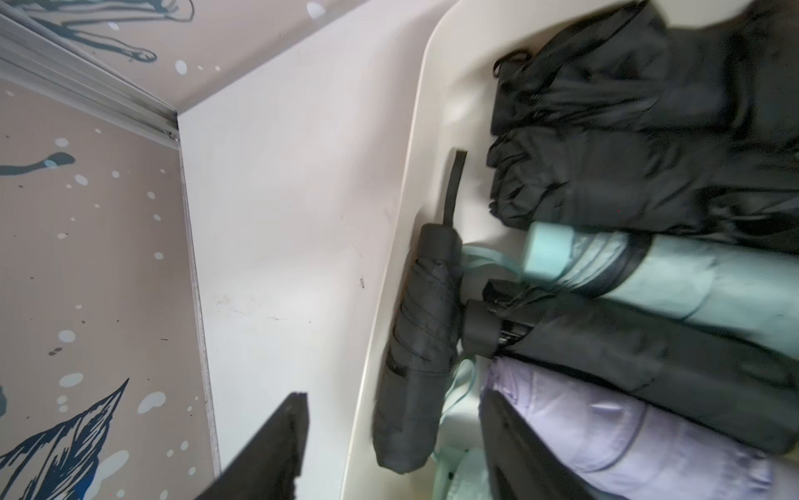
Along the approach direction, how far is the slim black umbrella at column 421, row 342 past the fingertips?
7.4 centimeters

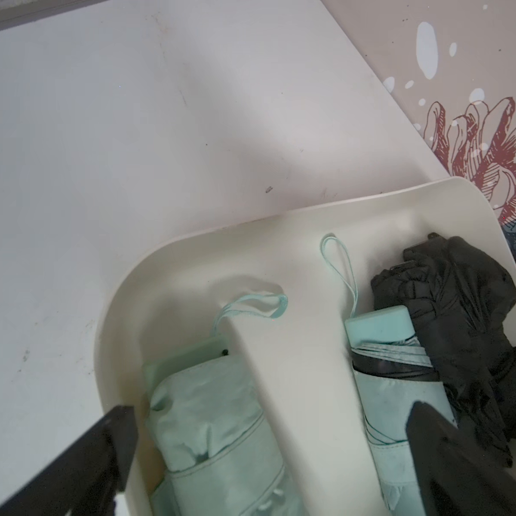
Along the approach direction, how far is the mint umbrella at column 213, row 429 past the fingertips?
3.1 centimeters

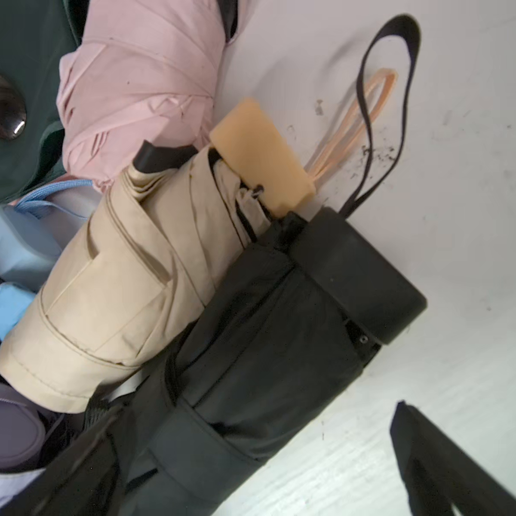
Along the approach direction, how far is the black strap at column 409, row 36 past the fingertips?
11.1 centimeters

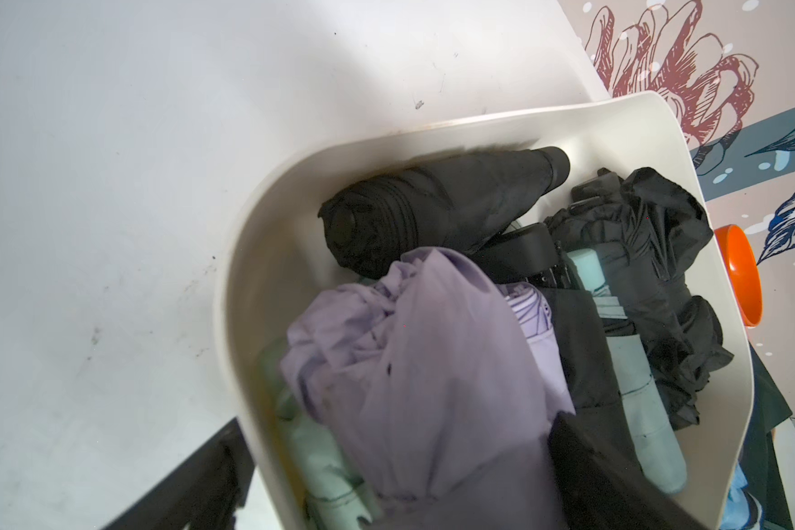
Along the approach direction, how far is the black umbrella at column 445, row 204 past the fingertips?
6.0 centimeters

